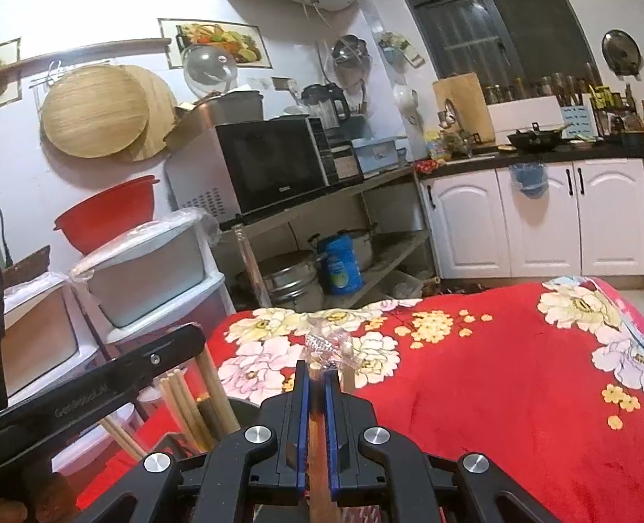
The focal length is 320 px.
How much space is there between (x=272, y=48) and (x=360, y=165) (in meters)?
0.843

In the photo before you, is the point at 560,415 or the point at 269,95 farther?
the point at 269,95

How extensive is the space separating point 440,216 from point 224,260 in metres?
1.171

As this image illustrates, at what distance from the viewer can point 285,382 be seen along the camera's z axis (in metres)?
0.440

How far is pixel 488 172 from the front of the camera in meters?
1.395

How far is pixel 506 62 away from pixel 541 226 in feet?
4.017

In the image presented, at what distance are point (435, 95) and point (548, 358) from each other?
2.045 metres

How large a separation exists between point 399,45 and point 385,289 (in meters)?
1.653

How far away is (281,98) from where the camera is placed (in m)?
1.456

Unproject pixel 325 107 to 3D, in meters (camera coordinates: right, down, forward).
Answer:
(0.016, -0.611, 1.176)

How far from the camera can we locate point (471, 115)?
1.752m

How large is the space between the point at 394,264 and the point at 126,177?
1.082 metres

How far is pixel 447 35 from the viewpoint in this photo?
178.9cm

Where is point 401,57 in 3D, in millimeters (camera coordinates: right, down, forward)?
(542, -1406, 1842)

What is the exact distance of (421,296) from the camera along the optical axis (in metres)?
1.427

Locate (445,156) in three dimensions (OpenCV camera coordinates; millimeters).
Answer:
(770, -670, 1845)

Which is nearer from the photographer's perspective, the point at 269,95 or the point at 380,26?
the point at 269,95

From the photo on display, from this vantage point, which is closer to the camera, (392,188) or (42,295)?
(42,295)

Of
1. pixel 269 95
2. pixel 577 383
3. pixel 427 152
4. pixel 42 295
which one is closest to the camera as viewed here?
pixel 577 383

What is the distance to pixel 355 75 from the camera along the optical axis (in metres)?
1.779

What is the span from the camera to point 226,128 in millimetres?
780

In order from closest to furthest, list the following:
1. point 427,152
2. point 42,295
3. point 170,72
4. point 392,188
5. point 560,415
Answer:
point 560,415
point 42,295
point 170,72
point 392,188
point 427,152

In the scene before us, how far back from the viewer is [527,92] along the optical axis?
1.537 m
